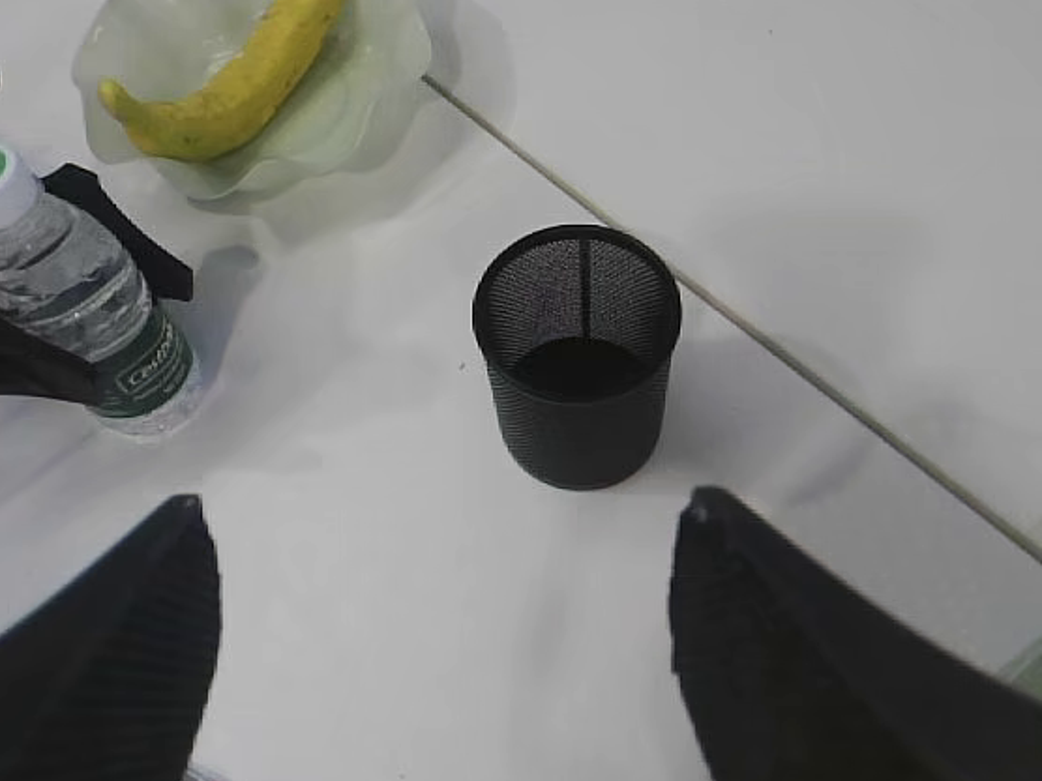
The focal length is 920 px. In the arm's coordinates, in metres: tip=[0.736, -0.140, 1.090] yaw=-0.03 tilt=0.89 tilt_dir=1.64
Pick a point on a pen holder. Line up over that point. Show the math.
Pen holder: pixel (576, 356)
Spot straight below the gripper: (520, 699)
Error right in the image ≈ 0.038 m
Error up in the image ≈ 0.159 m
Image right, in the arm's axes = (cos(yaw), sin(yaw)) = (cos(-0.03), sin(-0.03)) = (1.000, -0.030)
Image up, in the arm's axes = (-sin(yaw), cos(yaw)) = (0.030, 1.000)
Move = error right × image right + error up × image up = 0.038 × (1.000, -0.030) + 0.159 × (0.030, 1.000) = (0.043, 0.158) m
Target = tip + move = (0.736, -0.140) + (0.043, 0.158) = (0.779, 0.018) m
Distance to move = √(0.043² + 0.158²) = 0.164 m
Lined up to begin with (within 0.02 m)? 0.164 ≥ 0.02, so no
